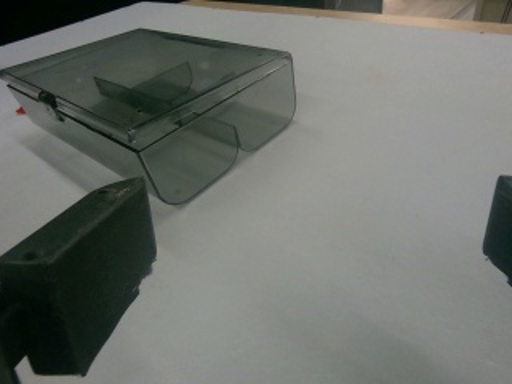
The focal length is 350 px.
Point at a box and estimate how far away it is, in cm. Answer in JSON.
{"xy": [160, 100], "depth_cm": 19.3}
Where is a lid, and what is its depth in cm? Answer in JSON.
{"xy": [144, 76], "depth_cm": 22.4}
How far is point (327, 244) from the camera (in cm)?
16.8
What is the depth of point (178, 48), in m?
0.259
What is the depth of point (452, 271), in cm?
14.9
